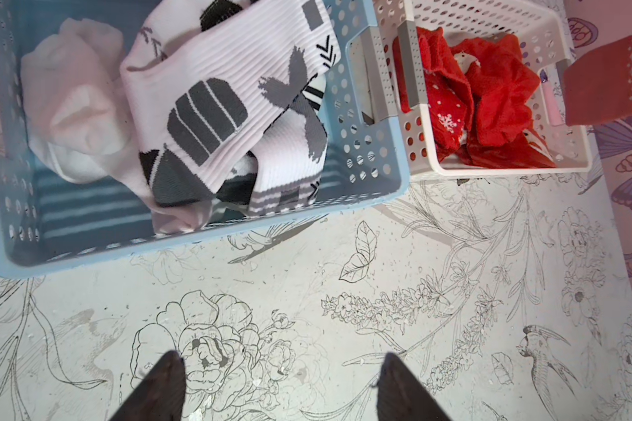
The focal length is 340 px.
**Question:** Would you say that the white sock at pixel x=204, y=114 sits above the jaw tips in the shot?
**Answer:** yes

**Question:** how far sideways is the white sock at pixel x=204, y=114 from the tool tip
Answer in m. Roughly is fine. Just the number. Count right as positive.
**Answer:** -0.05

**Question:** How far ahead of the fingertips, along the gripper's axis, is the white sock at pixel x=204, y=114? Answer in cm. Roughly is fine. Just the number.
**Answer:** 16

